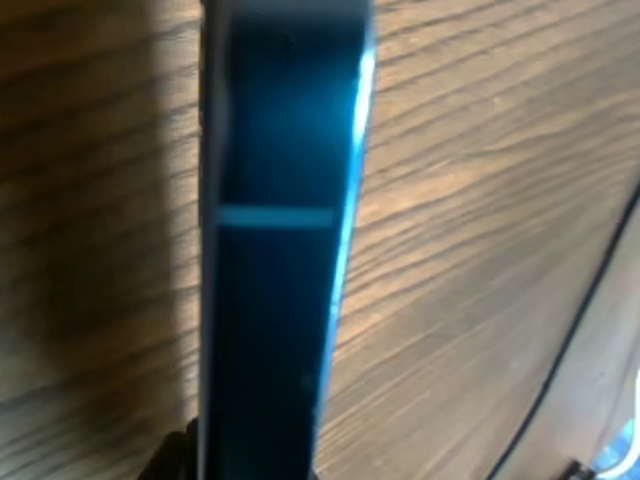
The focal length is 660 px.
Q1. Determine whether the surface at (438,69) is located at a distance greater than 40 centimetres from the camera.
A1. No.

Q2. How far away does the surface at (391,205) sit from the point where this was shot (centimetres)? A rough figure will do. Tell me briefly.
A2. Somewhere near 20 centimetres.

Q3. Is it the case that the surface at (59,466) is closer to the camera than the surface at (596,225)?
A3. Yes.

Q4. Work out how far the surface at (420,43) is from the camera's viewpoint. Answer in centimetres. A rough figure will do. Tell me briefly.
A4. I'd estimate 18 centimetres.

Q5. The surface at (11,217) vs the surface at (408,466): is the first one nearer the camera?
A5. Yes.

